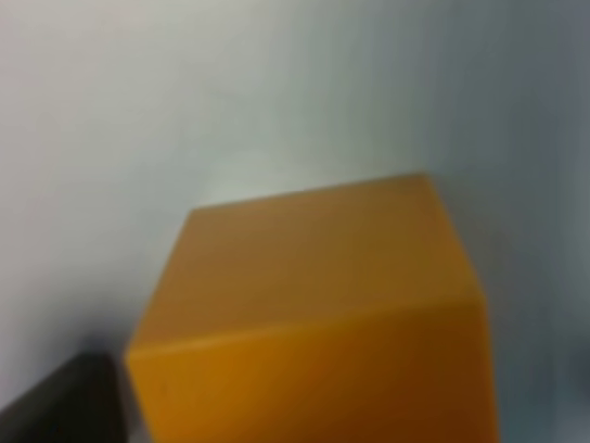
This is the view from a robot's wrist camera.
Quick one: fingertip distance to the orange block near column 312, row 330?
roughly 42 millimetres

